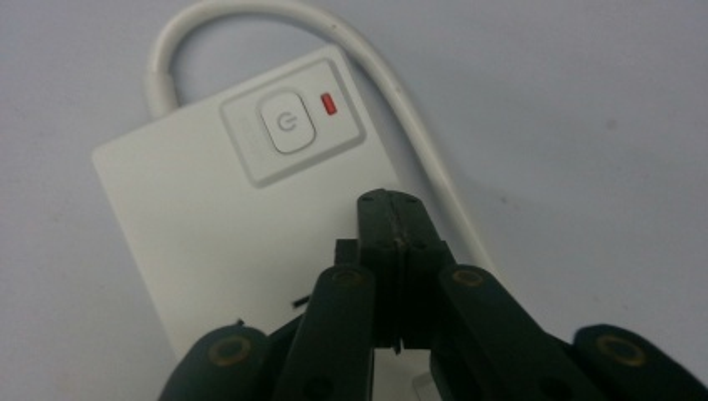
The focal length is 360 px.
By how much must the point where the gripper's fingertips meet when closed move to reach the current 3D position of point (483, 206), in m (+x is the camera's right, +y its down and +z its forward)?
(0.040, -0.004, 0.023)

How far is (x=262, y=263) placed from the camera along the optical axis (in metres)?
0.110

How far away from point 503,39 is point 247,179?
107 millimetres

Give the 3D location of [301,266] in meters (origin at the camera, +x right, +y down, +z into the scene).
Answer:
(-0.016, 0.020, 0.110)

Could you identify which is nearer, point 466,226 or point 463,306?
point 463,306

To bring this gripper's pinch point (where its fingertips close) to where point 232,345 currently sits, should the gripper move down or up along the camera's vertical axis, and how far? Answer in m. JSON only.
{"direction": "down", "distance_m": 0.017}

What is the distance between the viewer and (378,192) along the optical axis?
0.110 meters

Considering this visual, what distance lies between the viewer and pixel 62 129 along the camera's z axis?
135mm

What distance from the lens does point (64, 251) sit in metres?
0.134

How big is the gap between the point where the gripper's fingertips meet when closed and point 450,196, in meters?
0.026

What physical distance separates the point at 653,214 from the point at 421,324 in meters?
0.116

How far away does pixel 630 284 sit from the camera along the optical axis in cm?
13.5

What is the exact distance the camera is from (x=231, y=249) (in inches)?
4.33

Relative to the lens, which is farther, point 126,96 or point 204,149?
point 126,96

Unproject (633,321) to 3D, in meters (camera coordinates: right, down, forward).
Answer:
(0.105, 0.046, 0.135)

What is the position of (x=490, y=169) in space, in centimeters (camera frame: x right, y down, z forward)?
(5.1, -1.1, 13.5)

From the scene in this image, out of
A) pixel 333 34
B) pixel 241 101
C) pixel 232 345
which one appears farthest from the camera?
pixel 333 34

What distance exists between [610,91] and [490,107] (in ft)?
0.152

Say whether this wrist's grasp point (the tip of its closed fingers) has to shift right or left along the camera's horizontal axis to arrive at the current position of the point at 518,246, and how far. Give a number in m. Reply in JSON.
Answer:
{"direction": "right", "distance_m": 0.053}

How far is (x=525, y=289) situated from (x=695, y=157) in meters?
0.082

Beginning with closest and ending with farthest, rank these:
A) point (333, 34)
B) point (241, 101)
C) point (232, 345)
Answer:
point (232, 345) < point (241, 101) < point (333, 34)

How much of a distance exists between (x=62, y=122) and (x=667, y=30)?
0.230 metres

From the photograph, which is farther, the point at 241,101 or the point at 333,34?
the point at 333,34

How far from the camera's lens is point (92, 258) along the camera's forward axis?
13.4 centimetres

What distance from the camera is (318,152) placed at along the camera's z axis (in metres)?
0.109

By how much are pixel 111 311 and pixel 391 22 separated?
15.0 cm

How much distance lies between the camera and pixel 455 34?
0.136m
